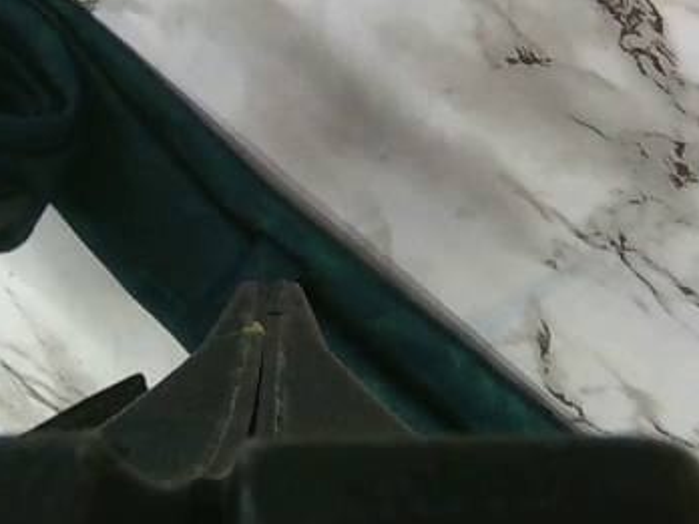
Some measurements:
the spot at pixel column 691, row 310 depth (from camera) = 15.8 cm.
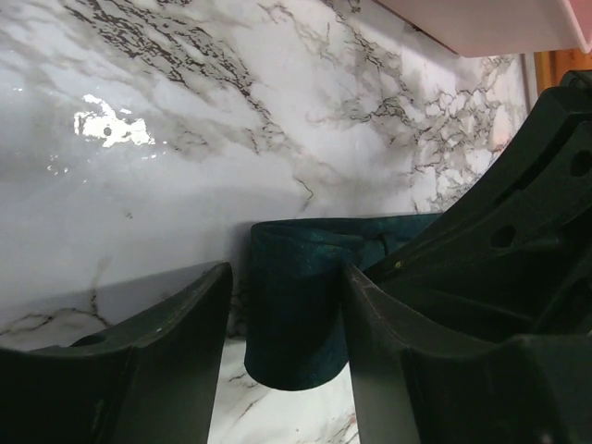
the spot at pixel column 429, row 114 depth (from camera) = 27.0 cm.
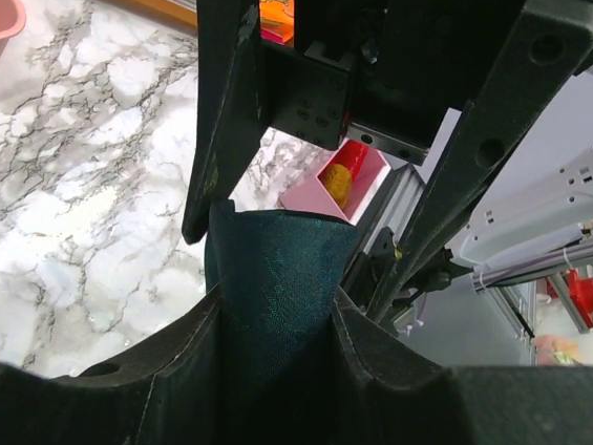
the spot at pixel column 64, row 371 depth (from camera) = 31.1 cm.
